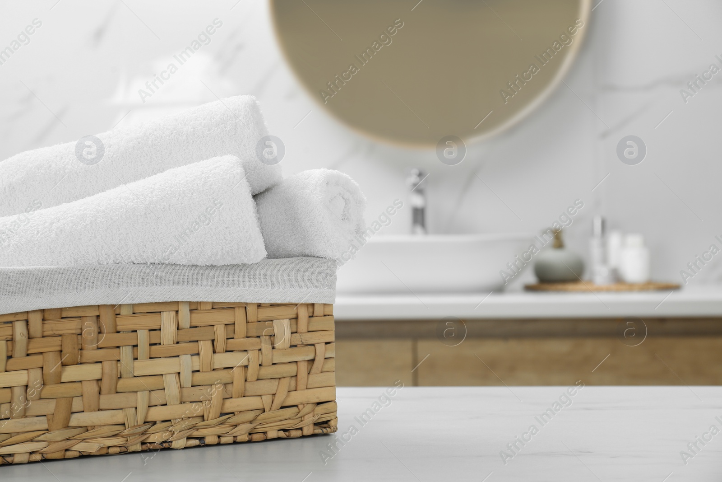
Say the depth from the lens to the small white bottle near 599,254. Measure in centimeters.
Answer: Around 182.6cm.
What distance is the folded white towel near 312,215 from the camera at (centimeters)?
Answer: Around 89.9cm.
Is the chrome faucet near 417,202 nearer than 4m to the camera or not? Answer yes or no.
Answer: Yes.
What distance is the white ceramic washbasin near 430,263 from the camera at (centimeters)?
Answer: Around 157.5cm.
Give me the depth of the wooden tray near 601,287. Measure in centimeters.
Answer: Around 167.2cm.
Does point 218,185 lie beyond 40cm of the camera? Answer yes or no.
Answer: Yes.
